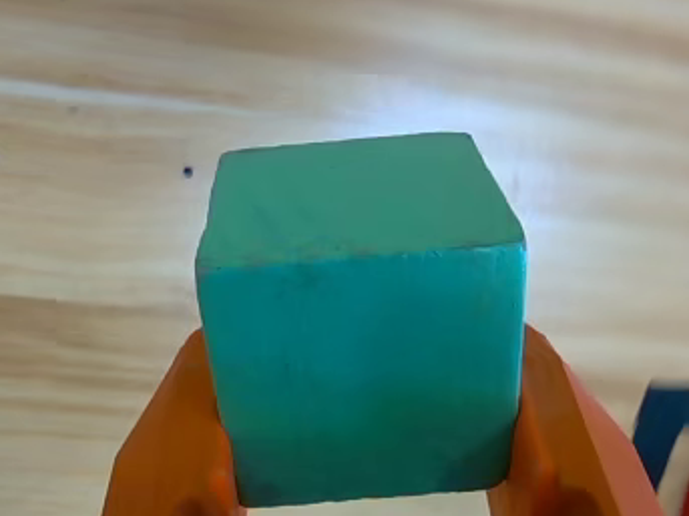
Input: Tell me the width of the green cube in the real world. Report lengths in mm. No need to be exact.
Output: 41 mm
